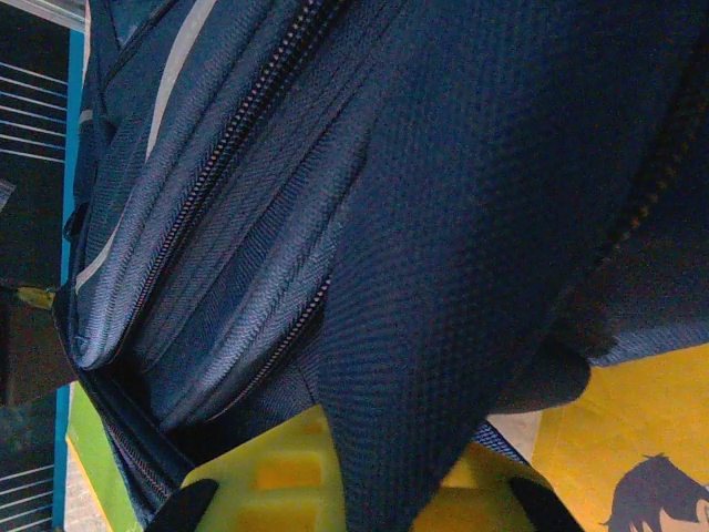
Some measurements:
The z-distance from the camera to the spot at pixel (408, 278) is 61 mm.
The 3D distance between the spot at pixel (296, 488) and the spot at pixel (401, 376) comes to 22 mm.
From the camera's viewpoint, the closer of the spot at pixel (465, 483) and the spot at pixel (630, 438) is the spot at pixel (465, 483).
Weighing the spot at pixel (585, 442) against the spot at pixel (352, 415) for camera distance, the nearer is the spot at pixel (352, 415).
